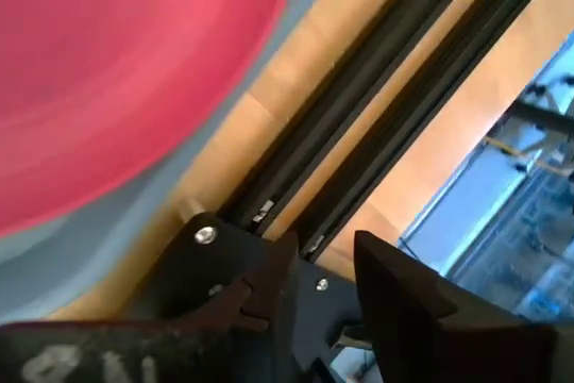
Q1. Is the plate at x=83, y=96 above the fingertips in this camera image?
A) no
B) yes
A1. B)

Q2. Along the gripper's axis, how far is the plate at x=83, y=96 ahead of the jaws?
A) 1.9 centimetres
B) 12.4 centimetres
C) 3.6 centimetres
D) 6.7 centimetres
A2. C)

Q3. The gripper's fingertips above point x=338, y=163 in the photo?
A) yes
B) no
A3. B)

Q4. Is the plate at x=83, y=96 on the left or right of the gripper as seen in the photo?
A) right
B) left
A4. B)

